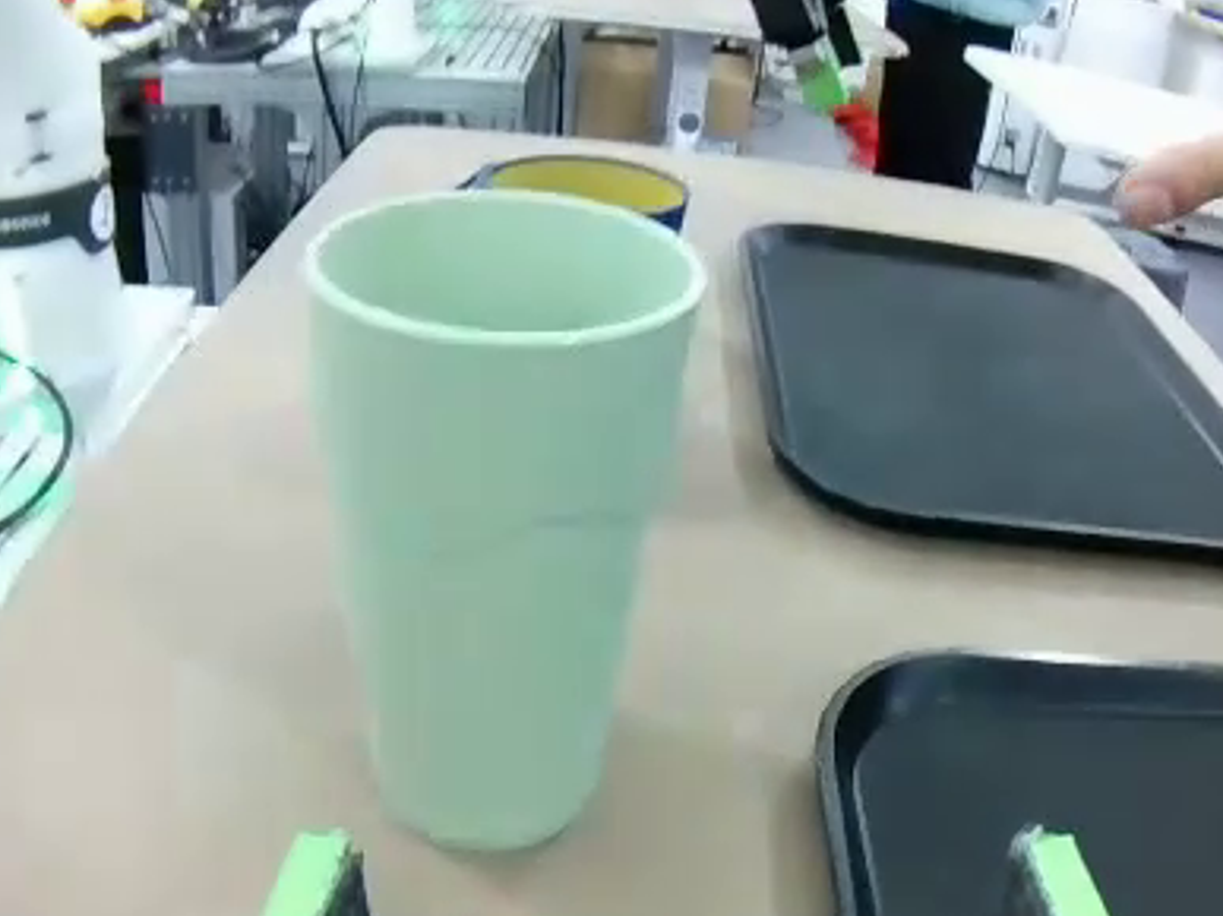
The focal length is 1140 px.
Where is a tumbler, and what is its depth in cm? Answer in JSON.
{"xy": [504, 510], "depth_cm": 23.0}
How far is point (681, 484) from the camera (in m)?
0.47
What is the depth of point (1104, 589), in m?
0.45
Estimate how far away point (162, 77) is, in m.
1.59
